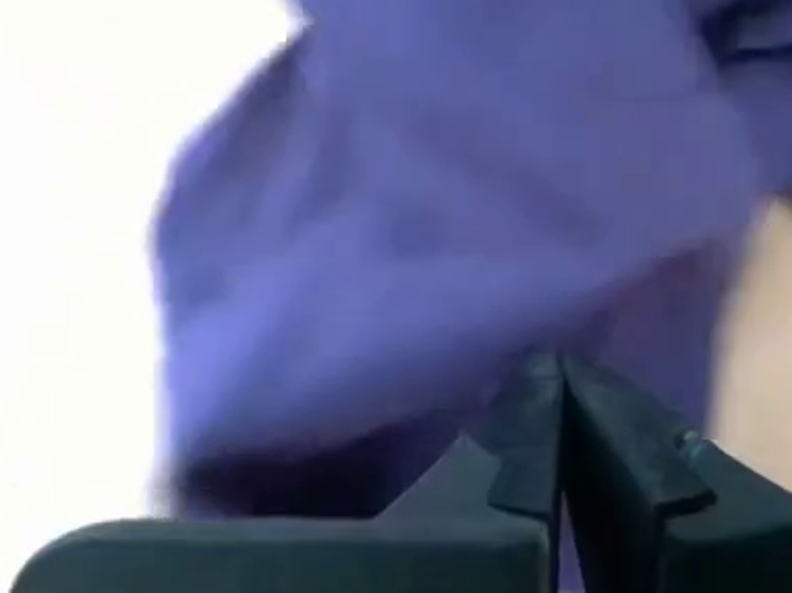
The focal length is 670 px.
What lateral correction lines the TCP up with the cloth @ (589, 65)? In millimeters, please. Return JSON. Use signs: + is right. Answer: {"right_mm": 11}
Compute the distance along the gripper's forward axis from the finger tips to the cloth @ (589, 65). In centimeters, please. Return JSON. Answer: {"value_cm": 5.2}
